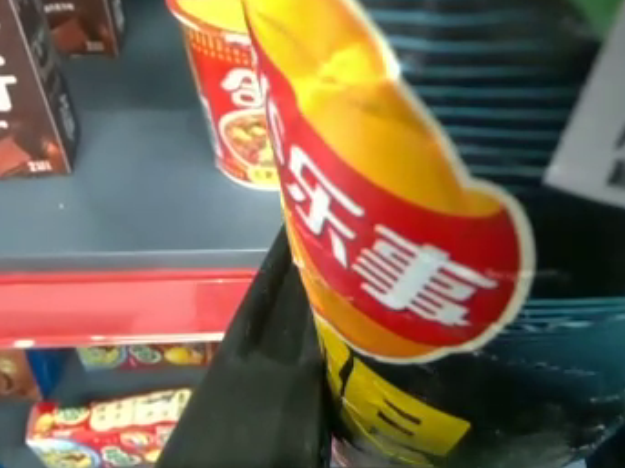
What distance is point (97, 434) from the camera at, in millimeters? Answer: ~593 millimeters
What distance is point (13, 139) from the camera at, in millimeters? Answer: ~340 millimeters
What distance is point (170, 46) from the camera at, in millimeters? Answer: ~459 millimeters
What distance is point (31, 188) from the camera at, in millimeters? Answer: ~357 millimeters
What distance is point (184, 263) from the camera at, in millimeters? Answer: ~326 millimeters
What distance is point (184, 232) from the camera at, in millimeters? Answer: ~336 millimeters
